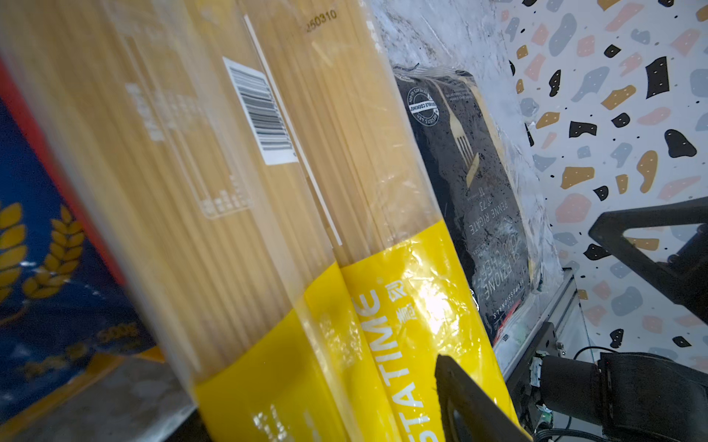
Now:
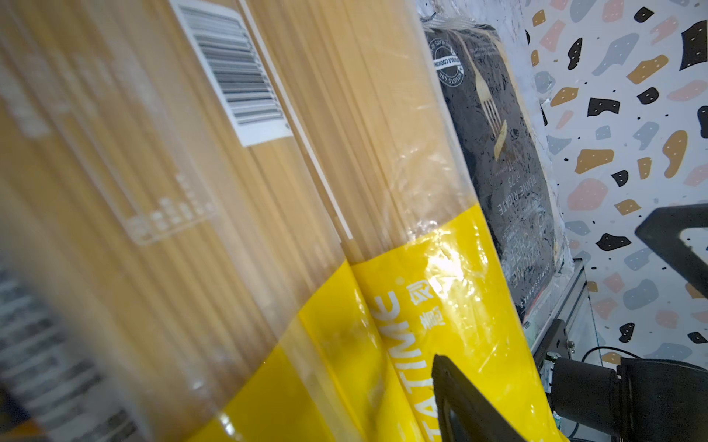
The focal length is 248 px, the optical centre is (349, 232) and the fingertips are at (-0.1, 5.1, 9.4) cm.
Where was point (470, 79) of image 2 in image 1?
[445, 119]
